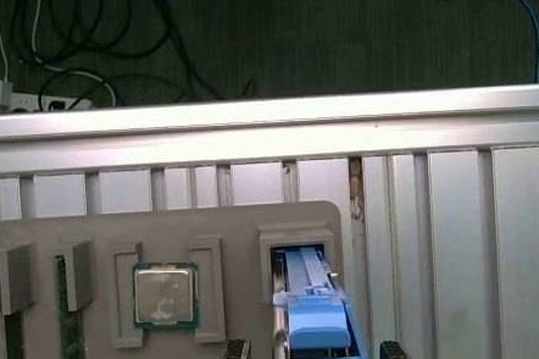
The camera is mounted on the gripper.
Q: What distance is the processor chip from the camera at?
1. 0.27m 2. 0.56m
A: 1. 0.27m
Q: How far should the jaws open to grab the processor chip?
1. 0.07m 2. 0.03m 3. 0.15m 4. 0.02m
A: 2. 0.03m
